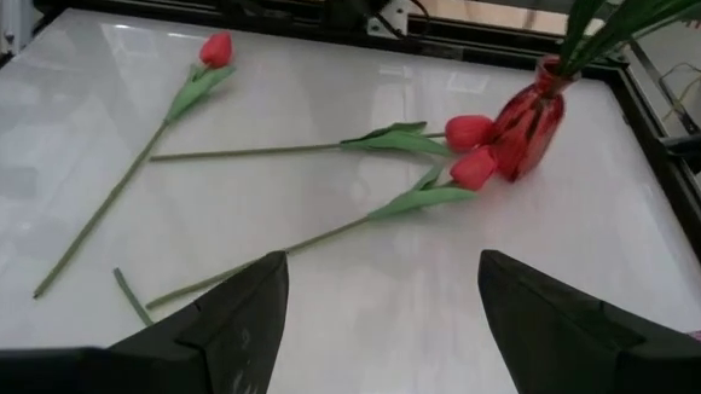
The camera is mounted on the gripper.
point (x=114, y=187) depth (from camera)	34.2cm.
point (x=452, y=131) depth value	40.3cm.
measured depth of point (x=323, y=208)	35.1cm.
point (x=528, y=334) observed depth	8.2cm.
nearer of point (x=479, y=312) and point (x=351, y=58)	Point (x=479, y=312).
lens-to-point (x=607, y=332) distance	6.3cm.
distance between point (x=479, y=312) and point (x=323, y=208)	15.6cm.
